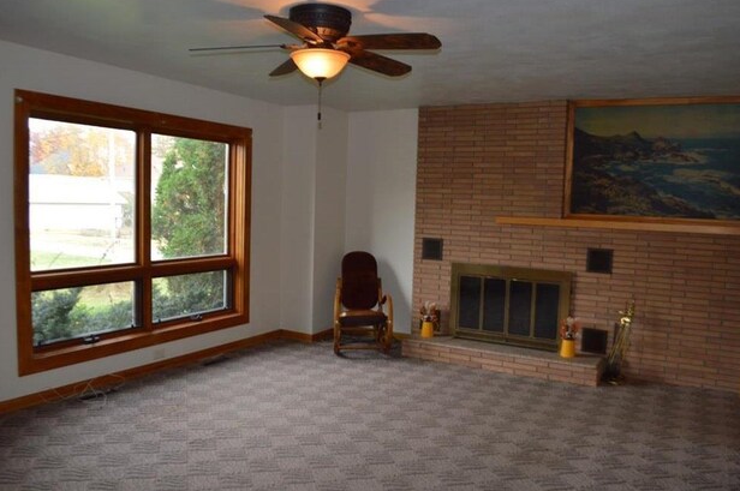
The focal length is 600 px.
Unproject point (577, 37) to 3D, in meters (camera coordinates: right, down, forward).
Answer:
(1.20, -1.20, 3.48)

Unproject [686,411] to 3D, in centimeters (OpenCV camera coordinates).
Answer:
(247, 130, 469)

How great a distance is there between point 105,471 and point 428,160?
4280 mm

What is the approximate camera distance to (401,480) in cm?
341

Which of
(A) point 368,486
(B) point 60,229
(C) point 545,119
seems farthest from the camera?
(C) point 545,119

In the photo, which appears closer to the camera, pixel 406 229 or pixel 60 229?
pixel 60 229

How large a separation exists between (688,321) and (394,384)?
269 centimetres

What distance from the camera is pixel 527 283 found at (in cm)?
594

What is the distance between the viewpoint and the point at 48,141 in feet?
14.6

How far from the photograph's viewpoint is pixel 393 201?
6.76 metres

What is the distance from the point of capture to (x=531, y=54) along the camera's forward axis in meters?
3.92

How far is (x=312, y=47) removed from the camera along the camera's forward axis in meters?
3.07

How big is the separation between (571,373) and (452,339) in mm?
1263

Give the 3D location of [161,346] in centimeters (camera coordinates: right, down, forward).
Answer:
(-185, 89, 536)

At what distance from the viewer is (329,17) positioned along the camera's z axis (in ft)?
9.93

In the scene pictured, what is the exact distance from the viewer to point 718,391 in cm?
521

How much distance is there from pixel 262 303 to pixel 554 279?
9.99 ft

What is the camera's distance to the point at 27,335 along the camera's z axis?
426 cm

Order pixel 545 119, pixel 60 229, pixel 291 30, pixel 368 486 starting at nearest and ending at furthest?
pixel 291 30, pixel 368 486, pixel 60 229, pixel 545 119

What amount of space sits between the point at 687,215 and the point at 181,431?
459 centimetres

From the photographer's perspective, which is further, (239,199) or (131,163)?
(239,199)

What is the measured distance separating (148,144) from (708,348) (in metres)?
5.18

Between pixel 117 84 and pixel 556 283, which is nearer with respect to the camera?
pixel 117 84
